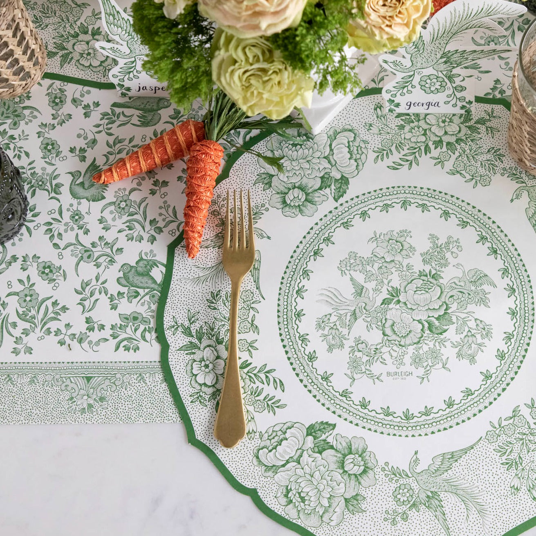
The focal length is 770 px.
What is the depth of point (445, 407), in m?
0.579
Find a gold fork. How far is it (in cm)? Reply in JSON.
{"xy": [235, 273], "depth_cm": 60.1}
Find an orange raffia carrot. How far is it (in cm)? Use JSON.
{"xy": [199, 191], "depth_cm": 59.6}
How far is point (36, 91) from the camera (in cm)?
66.6
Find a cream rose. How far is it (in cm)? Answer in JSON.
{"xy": [258, 77], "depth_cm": 48.3}
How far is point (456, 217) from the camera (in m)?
0.619
